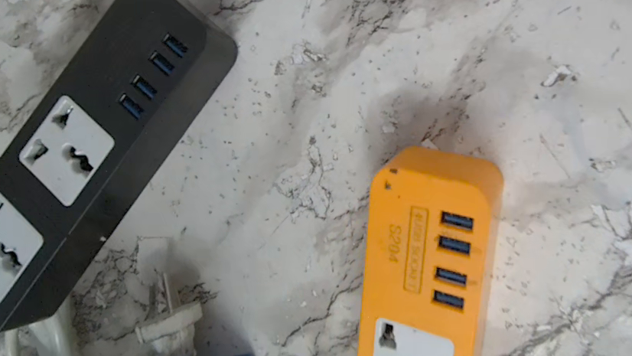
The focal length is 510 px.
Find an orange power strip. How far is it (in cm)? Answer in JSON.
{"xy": [434, 192], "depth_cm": 19.9}
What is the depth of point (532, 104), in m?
0.210
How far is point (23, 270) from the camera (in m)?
0.222
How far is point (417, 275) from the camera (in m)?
0.207
